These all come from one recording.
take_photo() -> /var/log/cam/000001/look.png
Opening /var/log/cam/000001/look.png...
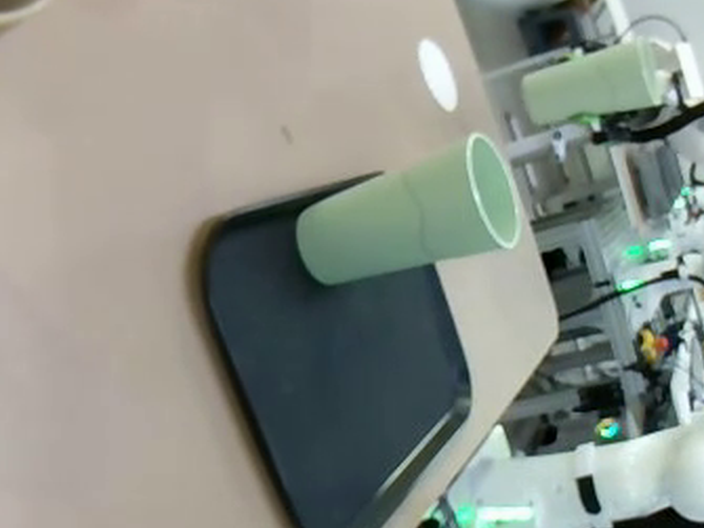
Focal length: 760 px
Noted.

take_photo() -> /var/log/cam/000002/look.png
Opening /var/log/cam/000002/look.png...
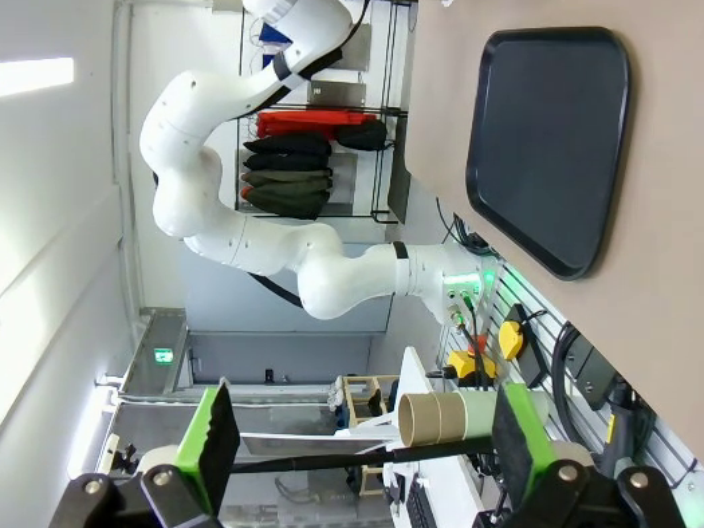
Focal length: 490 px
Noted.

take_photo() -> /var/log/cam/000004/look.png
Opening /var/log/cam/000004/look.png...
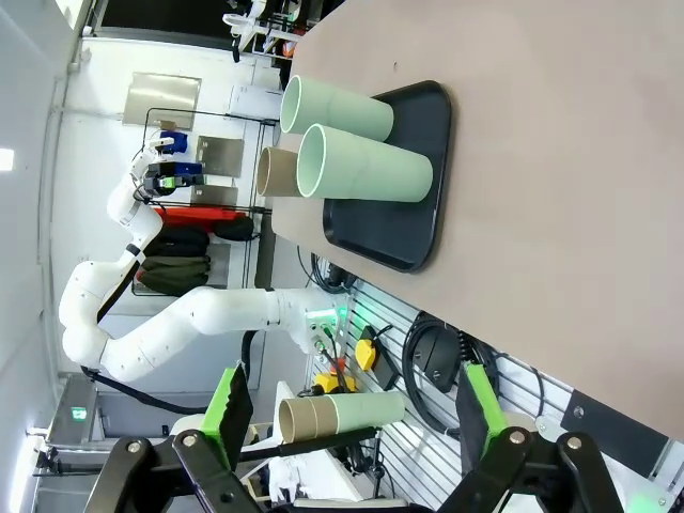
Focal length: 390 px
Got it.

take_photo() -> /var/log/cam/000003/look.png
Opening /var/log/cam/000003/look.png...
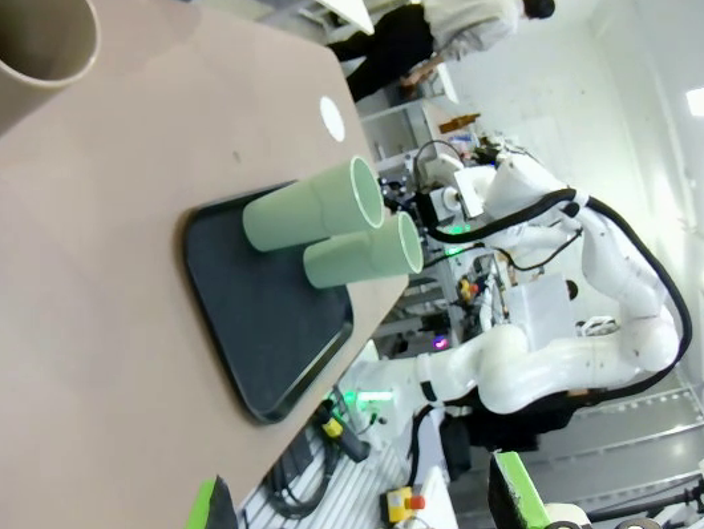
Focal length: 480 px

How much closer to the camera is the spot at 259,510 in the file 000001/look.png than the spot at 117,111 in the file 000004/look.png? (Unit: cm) 295.2 cm
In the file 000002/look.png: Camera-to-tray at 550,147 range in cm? approx. 51.7 cm
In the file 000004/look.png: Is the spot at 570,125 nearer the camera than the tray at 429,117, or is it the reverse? the spot at 570,125
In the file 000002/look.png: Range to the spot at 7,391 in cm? approx. 227.7 cm
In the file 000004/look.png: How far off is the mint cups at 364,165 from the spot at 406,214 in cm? approx. 13.0 cm
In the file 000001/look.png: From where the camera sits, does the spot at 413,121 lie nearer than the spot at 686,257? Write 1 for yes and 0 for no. 1
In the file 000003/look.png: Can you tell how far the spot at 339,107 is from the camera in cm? approx. 102.5 cm
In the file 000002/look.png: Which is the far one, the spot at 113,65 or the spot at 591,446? the spot at 113,65
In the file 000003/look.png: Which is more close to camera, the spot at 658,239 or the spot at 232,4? the spot at 232,4
